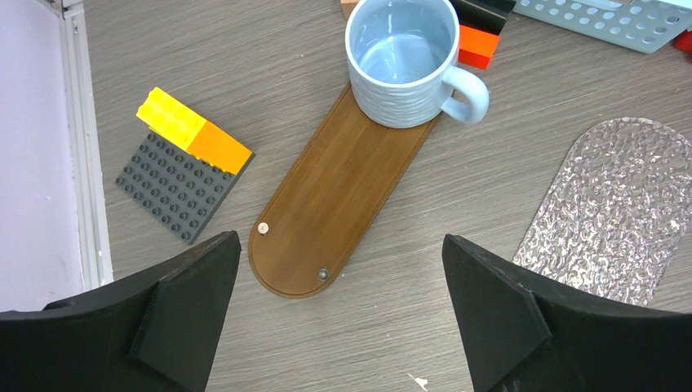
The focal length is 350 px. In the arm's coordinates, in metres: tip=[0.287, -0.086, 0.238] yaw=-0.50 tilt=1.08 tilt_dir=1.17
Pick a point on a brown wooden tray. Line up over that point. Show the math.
Brown wooden tray: pixel (330, 196)
Going straight down, the gripper lands at: (378, 257)
Gap right in the image ≈ -0.045 m
Gap up in the image ≈ 0.060 m
Image right, in the arm's axes = (cos(yaw), sin(yaw)) = (cos(-0.50), sin(-0.50)) = (0.878, -0.479)
Image up, in the arm's axes = (-sin(yaw), cos(yaw)) = (0.479, 0.878)
Move = gap right × image right + gap up × image up = -0.045 × (0.878, -0.479) + 0.060 × (0.479, 0.878) = (-0.011, 0.074) m
New position = tip + move = (0.287, -0.086) + (-0.011, 0.074) = (0.276, -0.012) m
Distance to move = √((-0.011)² + 0.074²) = 0.075 m
Lined up already (within 0.02 m)? 0.075 ≥ 0.02, so no
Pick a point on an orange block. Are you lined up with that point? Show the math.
Orange block: pixel (479, 42)
Going straight down, the gripper lands at: (378, 257)
Gap right in the image ≈ 0.109 m
Gap up in the image ≈ 0.212 m
Image right, in the arm's axes = (cos(yaw), sin(yaw)) = (cos(-0.50), sin(-0.50)) = (0.878, -0.479)
Image up, in the arm's axes = (-sin(yaw), cos(yaw)) = (0.479, 0.878)
Move = gap right × image right + gap up × image up = 0.109 × (0.878, -0.479) + 0.212 × (0.479, 0.878) = (0.197, 0.134) m
New position = tip + move = (0.287, -0.086) + (0.197, 0.134) = (0.484, 0.048) m
Distance to move = √(0.197² + 0.134²) = 0.238 m
Lined up (within 0.02 m)? 0.238 ≥ 0.02, so no
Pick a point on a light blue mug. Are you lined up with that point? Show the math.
Light blue mug: pixel (402, 32)
Going straight down, the gripper lands at: (378, 257)
Gap right in the image ≈ 0.032 m
Gap up in the image ≈ 0.217 m
Image right, in the arm's axes = (cos(yaw), sin(yaw)) = (cos(-0.50), sin(-0.50)) = (0.878, -0.479)
Image up, in the arm's axes = (-sin(yaw), cos(yaw)) = (0.479, 0.878)
Move = gap right × image right + gap up × image up = 0.032 × (0.878, -0.479) + 0.217 × (0.479, 0.878) = (0.132, 0.175) m
New position = tip + move = (0.287, -0.086) + (0.132, 0.175) = (0.419, 0.089) m
Distance to move = √(0.132² + 0.175²) = 0.219 m
Lined up (within 0.02 m)? 0.219 ≥ 0.02, so no
